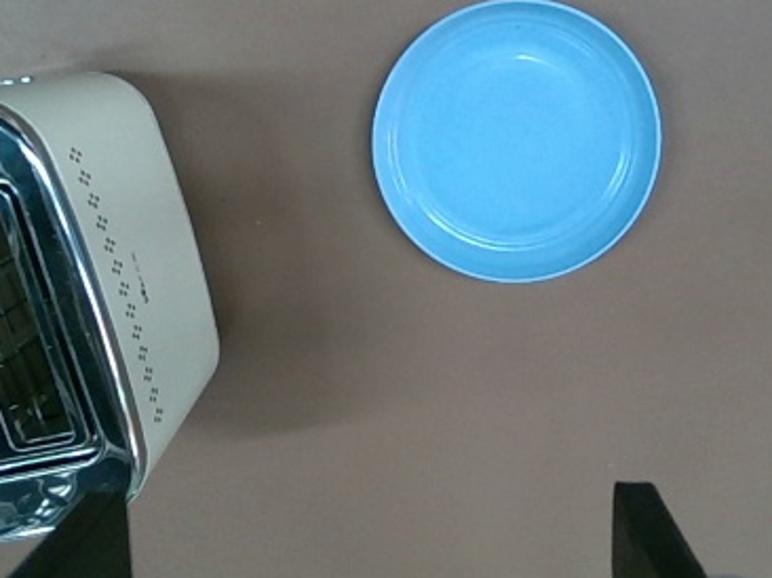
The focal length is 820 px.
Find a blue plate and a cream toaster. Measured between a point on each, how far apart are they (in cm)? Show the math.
Blue plate: pixel (517, 138), depth: about 57.8 cm
Cream toaster: pixel (148, 249), depth: about 50.2 cm
Gap across the image: about 24.6 cm
Depth gap = 57.8 - 50.2 = 7.6 cm
Straight-line distance = sqrt(gap across the image^2 + depth gap^2) = sqrt(24.6^2 + 7.6^2) = 25.7 cm
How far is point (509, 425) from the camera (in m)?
0.64
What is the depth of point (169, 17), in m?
0.57
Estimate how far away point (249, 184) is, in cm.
59.5
